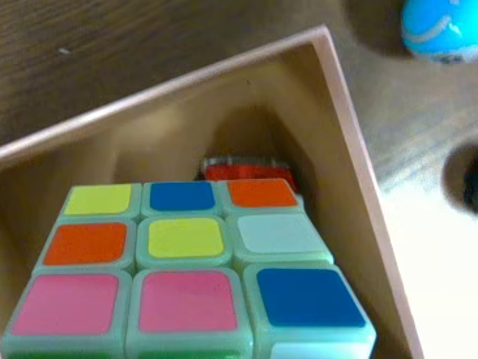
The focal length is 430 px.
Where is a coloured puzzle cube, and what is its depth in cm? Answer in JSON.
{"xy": [65, 330], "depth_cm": 6.4}
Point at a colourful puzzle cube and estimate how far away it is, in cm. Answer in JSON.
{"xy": [190, 334], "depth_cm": 6.3}
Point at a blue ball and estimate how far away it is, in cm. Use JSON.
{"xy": [457, 11], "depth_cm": 25.0}
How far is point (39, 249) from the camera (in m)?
0.270
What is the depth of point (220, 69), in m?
0.180
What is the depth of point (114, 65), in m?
0.267
